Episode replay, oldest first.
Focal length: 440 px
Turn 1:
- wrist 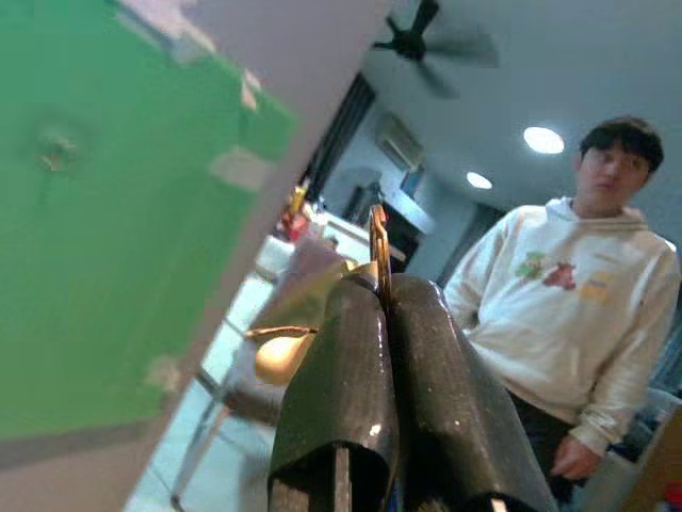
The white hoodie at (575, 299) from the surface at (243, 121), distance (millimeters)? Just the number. 828
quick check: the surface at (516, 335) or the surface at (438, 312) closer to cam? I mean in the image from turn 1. surface at (438, 312)
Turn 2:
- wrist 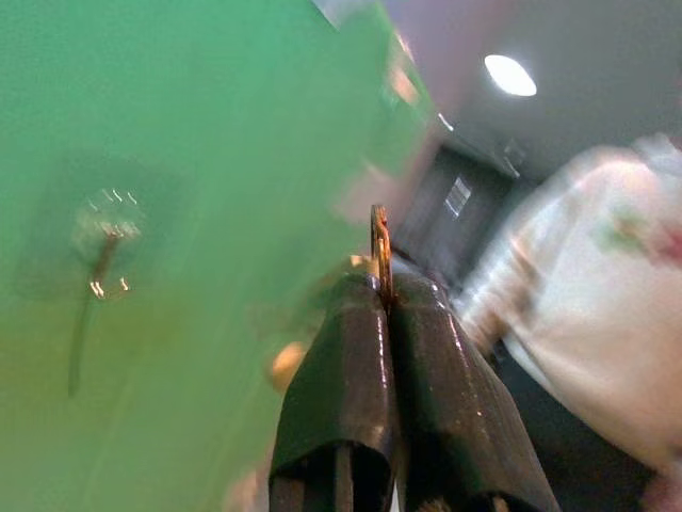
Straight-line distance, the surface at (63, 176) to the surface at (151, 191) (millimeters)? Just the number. 28
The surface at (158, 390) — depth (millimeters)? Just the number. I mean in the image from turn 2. 190
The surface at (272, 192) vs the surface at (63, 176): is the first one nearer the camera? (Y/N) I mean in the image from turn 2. N
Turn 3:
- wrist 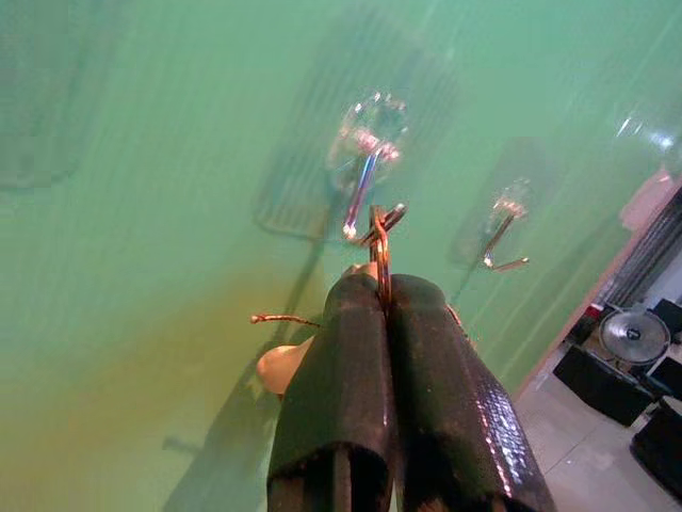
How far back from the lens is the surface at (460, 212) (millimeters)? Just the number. 146
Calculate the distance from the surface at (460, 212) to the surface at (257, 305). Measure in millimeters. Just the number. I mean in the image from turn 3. 76
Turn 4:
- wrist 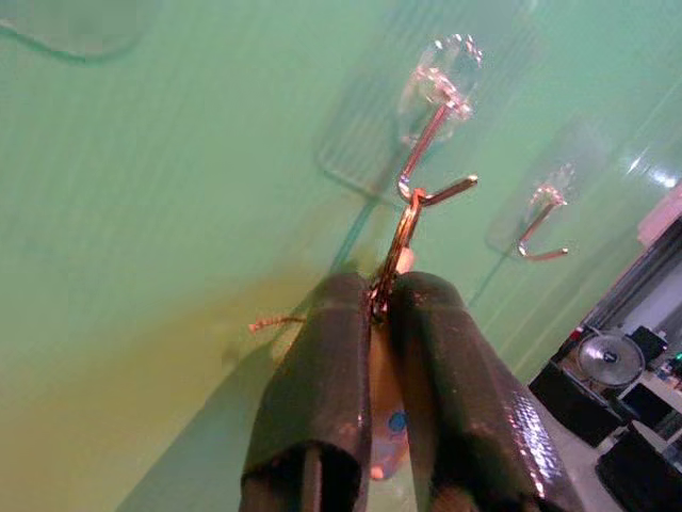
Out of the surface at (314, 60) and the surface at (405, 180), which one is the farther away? surface at (405, 180)
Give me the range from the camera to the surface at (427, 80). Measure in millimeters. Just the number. 93
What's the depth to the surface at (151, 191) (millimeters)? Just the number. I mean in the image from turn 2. 140
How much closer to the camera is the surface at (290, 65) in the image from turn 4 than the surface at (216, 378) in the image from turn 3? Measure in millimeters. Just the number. 38
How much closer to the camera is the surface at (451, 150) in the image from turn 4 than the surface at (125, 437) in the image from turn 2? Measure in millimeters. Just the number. 76
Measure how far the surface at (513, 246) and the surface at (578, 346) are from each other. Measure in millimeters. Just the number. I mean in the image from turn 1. 275
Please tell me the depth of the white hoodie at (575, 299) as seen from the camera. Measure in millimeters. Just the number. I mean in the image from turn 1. 967
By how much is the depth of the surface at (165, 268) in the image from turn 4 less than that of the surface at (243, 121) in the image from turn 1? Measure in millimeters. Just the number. 415
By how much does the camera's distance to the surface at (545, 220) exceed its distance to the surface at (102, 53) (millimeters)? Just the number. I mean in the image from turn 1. 708
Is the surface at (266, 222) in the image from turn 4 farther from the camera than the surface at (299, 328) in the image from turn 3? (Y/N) N
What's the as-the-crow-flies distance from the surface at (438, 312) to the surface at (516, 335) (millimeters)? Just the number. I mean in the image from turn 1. 1023
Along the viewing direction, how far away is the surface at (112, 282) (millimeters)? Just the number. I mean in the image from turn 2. 143
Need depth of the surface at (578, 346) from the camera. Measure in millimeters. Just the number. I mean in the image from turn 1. 952
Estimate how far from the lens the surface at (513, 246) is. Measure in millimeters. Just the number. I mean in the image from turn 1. 1087
